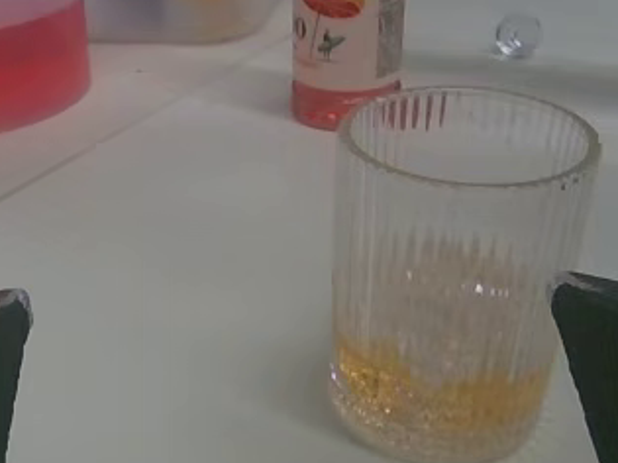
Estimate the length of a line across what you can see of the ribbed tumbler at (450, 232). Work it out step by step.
Physical size ≈ 11.5 cm
Edges: (404, 460), (480, 88)
Apparent size = √((480 − 404)² + (460 − 88)²) = 380 px
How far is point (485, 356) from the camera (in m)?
0.21
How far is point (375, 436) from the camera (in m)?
0.24
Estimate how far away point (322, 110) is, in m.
0.44
